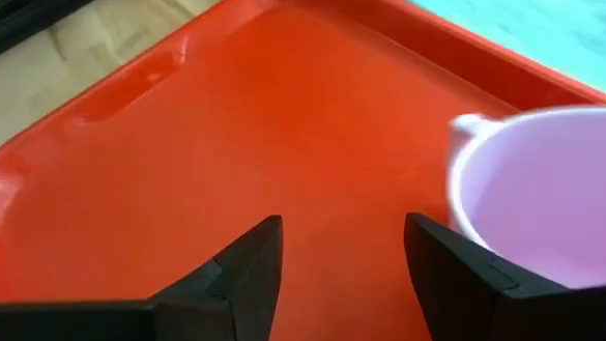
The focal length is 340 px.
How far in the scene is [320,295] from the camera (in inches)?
7.46

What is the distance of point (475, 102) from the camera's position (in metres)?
0.226

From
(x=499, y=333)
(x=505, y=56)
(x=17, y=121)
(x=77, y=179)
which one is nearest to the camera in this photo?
(x=499, y=333)

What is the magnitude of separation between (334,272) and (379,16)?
0.200 metres

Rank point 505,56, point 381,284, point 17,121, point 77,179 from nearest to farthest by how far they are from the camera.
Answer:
point 381,284 → point 505,56 → point 77,179 → point 17,121

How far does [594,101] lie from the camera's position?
0.587ft

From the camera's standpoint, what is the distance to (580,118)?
0.389ft

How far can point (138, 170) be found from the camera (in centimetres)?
25.8

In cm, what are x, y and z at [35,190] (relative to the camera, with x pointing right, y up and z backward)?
(-20.9, -1.5, -26.6)

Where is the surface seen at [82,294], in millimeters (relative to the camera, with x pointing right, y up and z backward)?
(-140, -79, -215)

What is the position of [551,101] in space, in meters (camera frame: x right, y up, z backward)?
(0.148, 0.041, -0.195)

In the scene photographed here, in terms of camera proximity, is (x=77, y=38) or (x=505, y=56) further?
(x=77, y=38)

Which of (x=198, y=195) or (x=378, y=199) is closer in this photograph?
(x=378, y=199)

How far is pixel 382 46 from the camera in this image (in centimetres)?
27.1

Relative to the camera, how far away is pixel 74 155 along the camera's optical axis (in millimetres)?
277

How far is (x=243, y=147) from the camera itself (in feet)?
0.817

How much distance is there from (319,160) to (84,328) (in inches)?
7.86

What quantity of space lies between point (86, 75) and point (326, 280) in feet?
1.026

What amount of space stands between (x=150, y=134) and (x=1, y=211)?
0.120 meters

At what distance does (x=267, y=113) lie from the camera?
261mm

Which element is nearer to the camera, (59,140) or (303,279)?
(303,279)

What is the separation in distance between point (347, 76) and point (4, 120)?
328 mm

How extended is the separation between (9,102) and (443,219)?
0.414 metres
